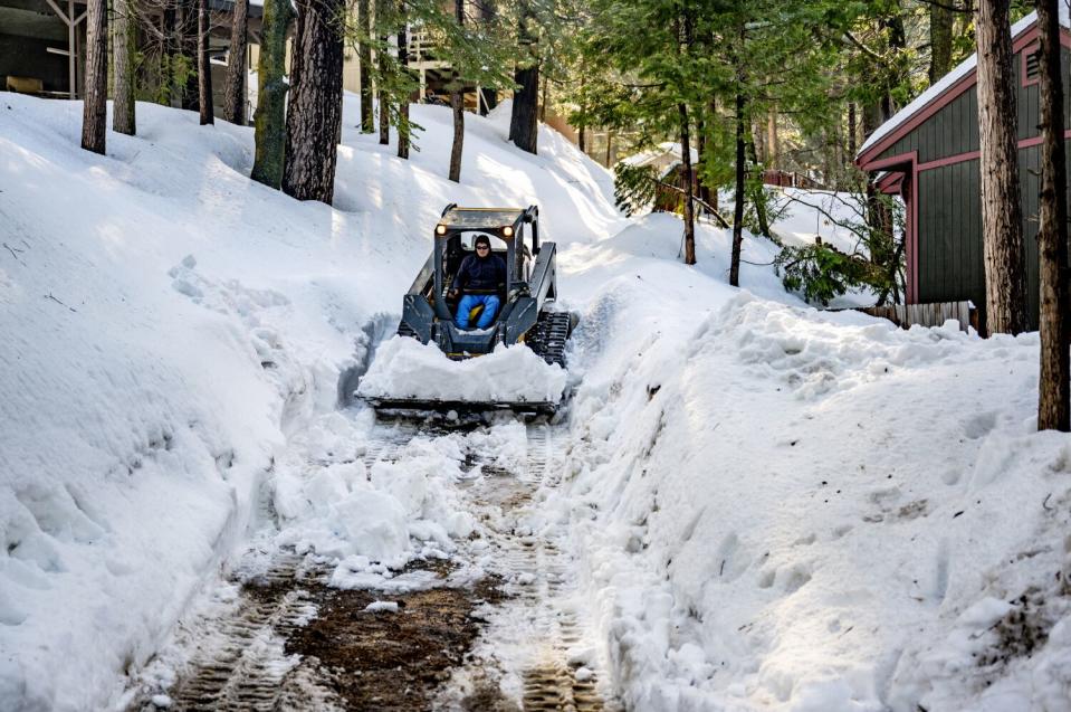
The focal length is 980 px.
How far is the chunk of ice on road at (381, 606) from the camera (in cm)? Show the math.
Opposite edges: (364, 608), (399, 607)
True span ~ 20.4 cm
Apparent span = sqrt((399 - 364)**2 + (608 - 607)**2) = 35 px
Distance = focal length * true span / apparent span = 980 * 20.4 / 35 = 571.2 cm
